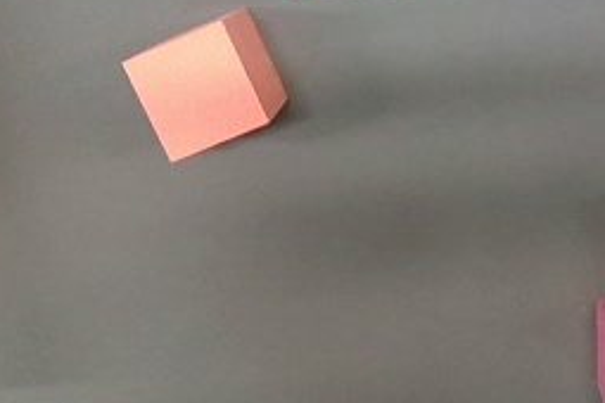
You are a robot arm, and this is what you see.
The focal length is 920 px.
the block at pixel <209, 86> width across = 7 cm.
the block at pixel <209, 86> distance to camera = 48 cm.
